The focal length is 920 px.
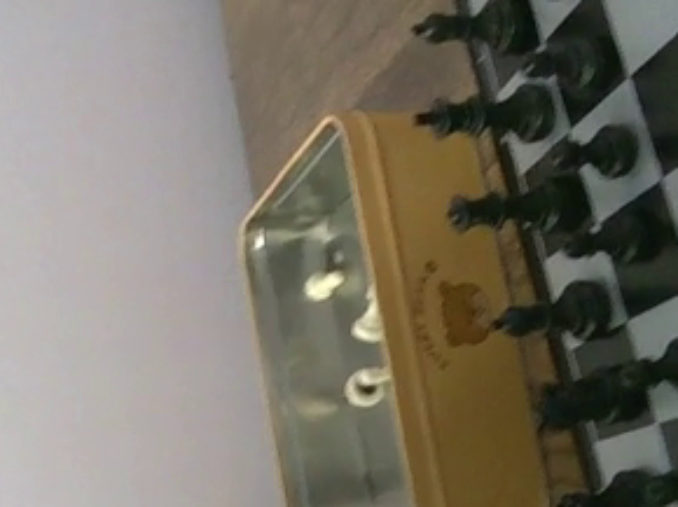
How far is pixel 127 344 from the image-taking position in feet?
2.295

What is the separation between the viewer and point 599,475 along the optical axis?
294 mm

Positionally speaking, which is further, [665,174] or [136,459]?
[136,459]

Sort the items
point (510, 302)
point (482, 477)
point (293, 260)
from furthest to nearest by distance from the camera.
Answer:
point (293, 260)
point (510, 302)
point (482, 477)

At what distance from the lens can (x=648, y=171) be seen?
0.262 m

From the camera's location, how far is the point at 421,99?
0.424 m

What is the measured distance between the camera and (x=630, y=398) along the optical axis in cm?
27.3

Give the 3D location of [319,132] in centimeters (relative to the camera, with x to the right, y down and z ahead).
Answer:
(-0.9, -5.0, 38.9)

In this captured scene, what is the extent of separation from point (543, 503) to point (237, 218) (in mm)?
457

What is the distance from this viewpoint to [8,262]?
2.262 feet

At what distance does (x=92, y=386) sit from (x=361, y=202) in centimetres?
39.7

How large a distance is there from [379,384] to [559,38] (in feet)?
0.743

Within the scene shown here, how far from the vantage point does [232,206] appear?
29.83 inches

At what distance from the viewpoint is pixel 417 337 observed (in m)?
0.349

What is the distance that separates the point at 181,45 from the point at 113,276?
8.26 inches

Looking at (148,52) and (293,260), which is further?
(148,52)

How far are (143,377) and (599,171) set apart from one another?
0.496 metres

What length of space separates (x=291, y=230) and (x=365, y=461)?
139 millimetres

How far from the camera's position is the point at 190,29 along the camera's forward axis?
791 mm

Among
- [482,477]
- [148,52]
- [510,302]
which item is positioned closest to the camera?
[482,477]

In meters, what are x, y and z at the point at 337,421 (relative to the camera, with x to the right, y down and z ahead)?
(-0.001, 0.097, 0.515)

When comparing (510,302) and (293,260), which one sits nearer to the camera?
(510,302)

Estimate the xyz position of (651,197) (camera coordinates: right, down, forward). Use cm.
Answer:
(8.8, -1.5, 26.3)
